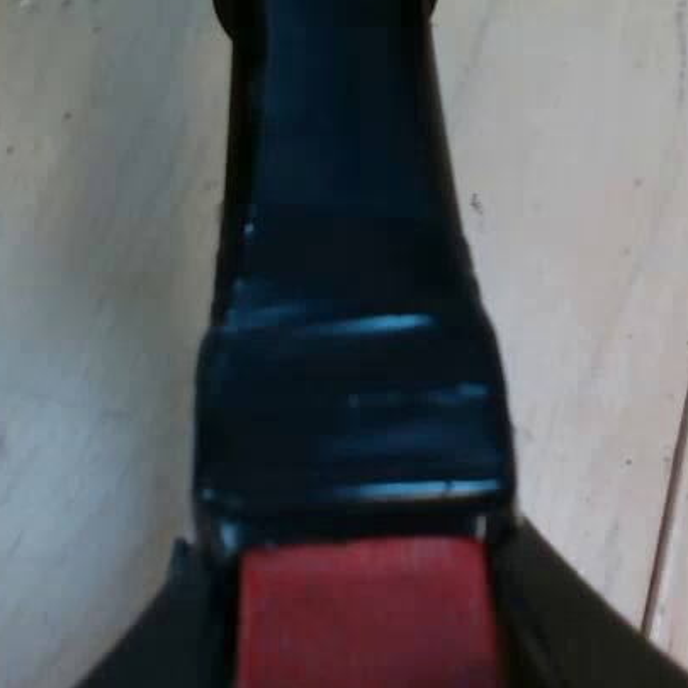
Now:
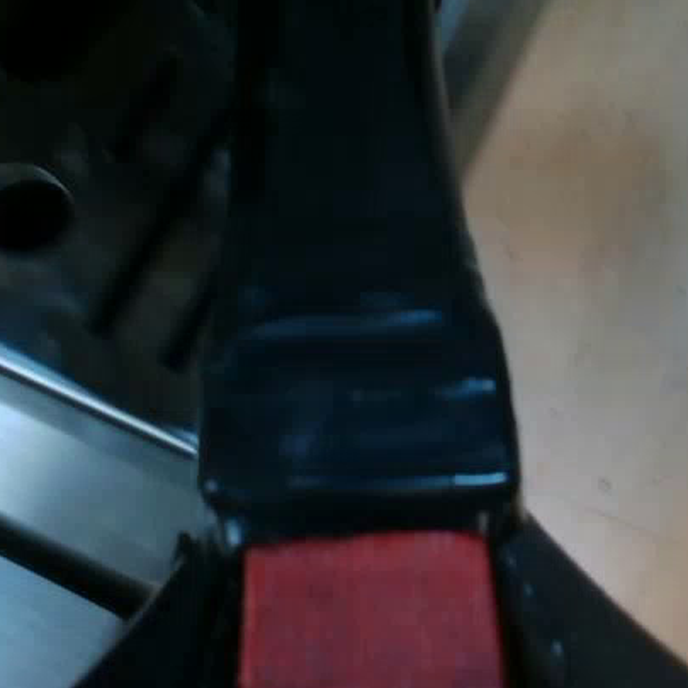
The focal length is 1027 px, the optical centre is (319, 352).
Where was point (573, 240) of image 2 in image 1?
out of view
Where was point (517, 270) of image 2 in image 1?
out of view
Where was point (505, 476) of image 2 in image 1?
on the gripper
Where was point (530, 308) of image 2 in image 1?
out of view
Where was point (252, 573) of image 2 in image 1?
moved
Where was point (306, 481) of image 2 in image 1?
moved
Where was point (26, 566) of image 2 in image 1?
out of view
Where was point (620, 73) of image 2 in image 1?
out of view
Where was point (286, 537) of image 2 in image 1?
moved
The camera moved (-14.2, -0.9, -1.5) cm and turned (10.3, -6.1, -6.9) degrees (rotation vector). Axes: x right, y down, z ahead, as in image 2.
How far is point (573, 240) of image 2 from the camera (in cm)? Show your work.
In image 1: out of view, so can't triangulate
Estimated depth ≈ 27.3 cm
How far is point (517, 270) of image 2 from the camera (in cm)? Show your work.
In image 1: out of view, so can't triangulate
Estimated depth ≈ 26.8 cm
